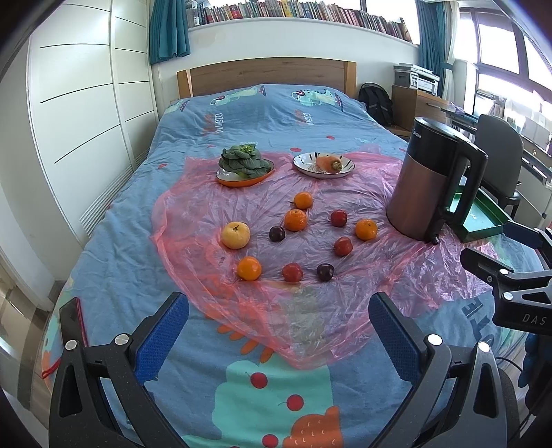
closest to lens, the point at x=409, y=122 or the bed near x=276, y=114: bed near x=276, y=114
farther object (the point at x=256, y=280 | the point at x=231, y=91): point at x=231, y=91
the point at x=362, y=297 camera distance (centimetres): 28.9
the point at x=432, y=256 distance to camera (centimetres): 32.1
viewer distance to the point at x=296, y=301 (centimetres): 29.5
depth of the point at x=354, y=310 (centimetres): 27.4
